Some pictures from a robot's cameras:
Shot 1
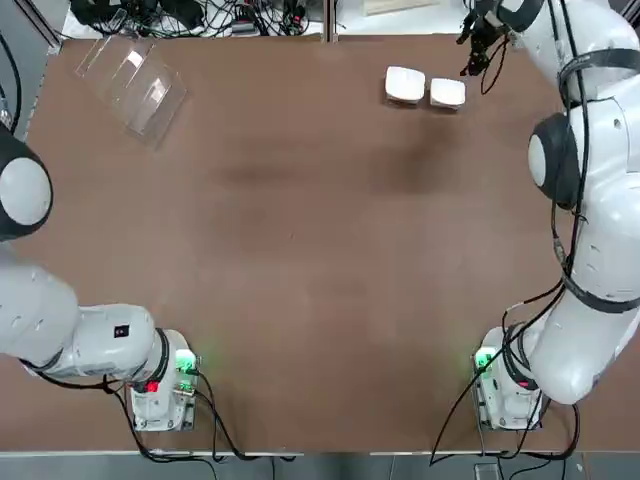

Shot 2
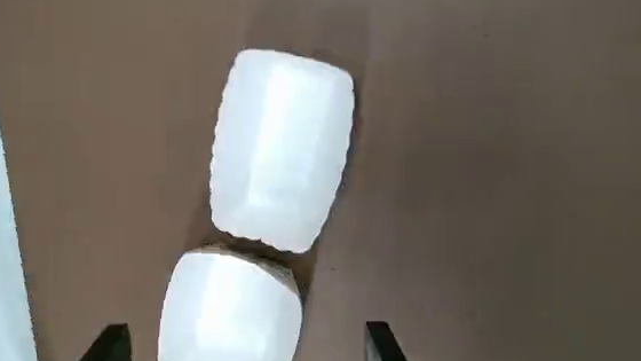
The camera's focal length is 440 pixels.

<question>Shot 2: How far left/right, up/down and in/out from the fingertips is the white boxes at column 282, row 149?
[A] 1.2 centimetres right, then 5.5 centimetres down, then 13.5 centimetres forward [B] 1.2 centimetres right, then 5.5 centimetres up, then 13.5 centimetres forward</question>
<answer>B</answer>
